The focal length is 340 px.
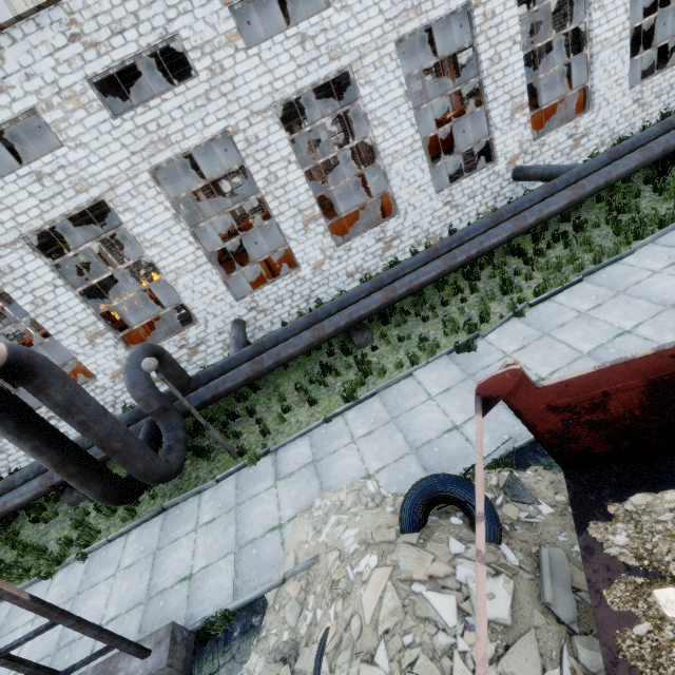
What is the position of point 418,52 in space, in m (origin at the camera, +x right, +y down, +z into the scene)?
(6.25, -22.08, 26.12)

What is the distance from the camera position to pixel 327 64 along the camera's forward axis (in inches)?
424

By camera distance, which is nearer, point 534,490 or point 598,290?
point 534,490

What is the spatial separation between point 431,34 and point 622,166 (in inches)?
948

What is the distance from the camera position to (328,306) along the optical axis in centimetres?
1077

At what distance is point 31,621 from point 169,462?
4.52 m

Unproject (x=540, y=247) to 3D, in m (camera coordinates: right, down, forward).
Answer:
(6.13, -2.72, 10.19)

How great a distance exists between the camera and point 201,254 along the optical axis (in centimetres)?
1221

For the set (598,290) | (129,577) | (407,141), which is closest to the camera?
(129,577)

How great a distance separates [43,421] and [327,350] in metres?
7.16

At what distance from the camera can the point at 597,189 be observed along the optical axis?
33.1 feet

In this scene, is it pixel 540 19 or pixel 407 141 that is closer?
pixel 407 141

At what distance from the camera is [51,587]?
793 centimetres

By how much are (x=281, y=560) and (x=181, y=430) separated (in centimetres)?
430

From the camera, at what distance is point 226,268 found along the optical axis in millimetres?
15922

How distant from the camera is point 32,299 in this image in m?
11.4

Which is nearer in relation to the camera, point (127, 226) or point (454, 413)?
point (454, 413)

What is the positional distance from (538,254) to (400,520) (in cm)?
894

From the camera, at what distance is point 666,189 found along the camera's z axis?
32.8ft

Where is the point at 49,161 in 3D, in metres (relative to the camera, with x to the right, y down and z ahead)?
(-8.59, -5.23, 10.05)

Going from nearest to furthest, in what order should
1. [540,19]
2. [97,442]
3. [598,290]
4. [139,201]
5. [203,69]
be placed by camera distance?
[97,442], [598,290], [203,69], [139,201], [540,19]

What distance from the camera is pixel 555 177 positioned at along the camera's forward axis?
1207 centimetres

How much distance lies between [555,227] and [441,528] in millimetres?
10783
